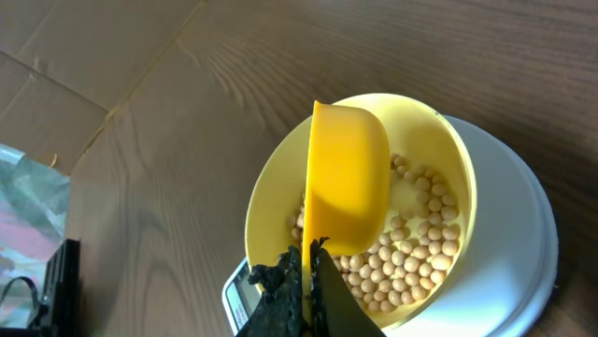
So how far is point (522, 201) from point (584, 179)? Measure in meters. Use a full sentence.
Going straight from point (522, 201) to point (584, 179) covers 0.054 m.
How much distance separates the camera from point (522, 201)? Measure in meters. Use a full sentence.
The camera is separated from point (522, 201) by 0.138 m.
Can you tell me whether point (370, 105) or point (519, 130) is closer to the camera? Use a full sentence.
Out of point (370, 105) and point (519, 130), closest to the camera is point (370, 105).
Say whether point (551, 256) is located less than 0.3 m from the camera that shot this. Answer yes or no.
yes
Can you see whether point (215, 61) or point (584, 179) is farther from the camera? Use a full sentence.
Of point (215, 61) and point (584, 179), the one sitting further away is point (215, 61).
Where along the depth axis is point (421, 271), counting from the camera? Measure in meters. Use a full sentence.
The camera's distance to point (421, 271) comes out to 0.144 m.
